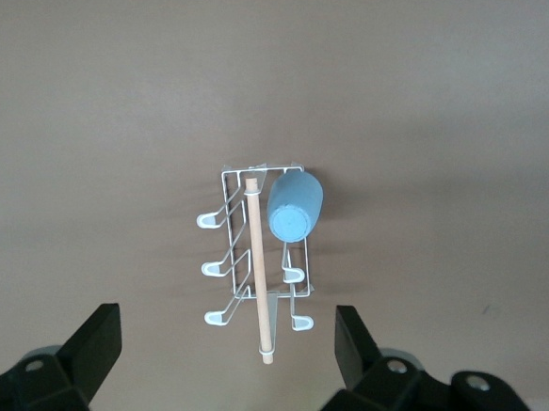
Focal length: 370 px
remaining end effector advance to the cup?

28.8 cm.

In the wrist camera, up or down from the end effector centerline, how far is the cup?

Up 1.5 cm.

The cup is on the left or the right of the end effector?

Right.

